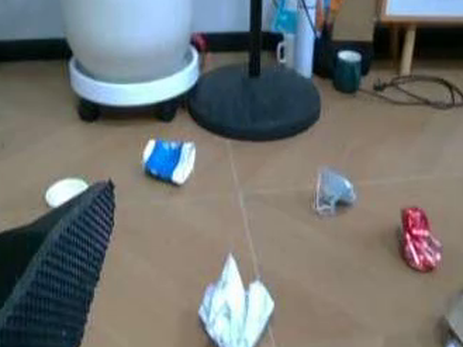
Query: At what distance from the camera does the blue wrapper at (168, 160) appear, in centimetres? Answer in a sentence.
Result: Measured from the camera, the blue wrapper at (168, 160) is 111.3 centimetres away.
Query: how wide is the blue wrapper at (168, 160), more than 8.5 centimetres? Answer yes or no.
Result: Yes.
